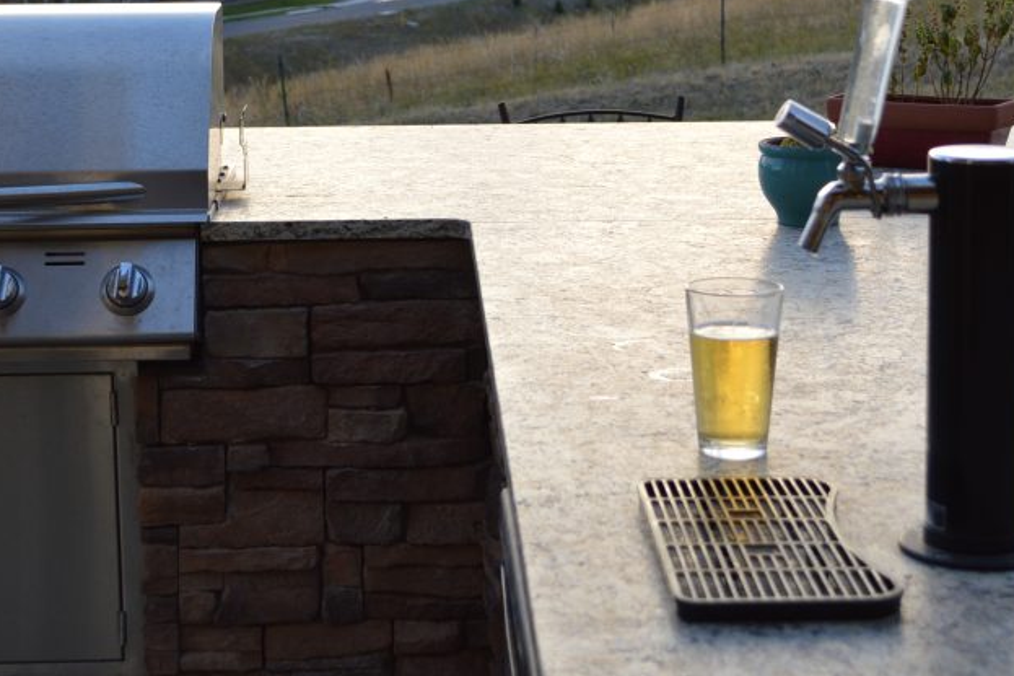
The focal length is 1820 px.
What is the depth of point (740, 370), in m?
2.04
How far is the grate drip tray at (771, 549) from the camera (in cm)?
175.1
